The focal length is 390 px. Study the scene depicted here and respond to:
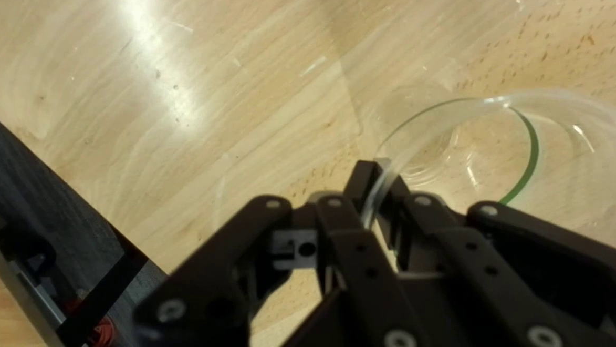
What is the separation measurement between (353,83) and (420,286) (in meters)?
0.15

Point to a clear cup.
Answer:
(532, 146)

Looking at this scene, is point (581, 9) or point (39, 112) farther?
point (39, 112)

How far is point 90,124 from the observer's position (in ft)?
0.86

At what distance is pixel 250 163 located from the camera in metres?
0.26

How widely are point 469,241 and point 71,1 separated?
254mm

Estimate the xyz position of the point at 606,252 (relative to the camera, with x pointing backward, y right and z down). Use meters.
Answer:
(-0.101, 0.078, 0.021)

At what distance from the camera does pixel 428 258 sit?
4.41 inches

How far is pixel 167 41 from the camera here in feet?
0.76

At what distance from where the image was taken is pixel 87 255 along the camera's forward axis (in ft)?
4.77

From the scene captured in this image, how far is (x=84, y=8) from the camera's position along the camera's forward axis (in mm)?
230

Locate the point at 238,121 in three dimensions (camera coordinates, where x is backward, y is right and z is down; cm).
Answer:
(-24.4, -4.4, -3.3)

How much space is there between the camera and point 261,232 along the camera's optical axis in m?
0.11

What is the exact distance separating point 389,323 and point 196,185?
0.22 meters

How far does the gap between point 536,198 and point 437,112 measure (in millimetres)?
84

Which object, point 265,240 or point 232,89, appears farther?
point 232,89

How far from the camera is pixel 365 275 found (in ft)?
0.28

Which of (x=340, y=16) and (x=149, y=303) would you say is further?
(x=340, y=16)
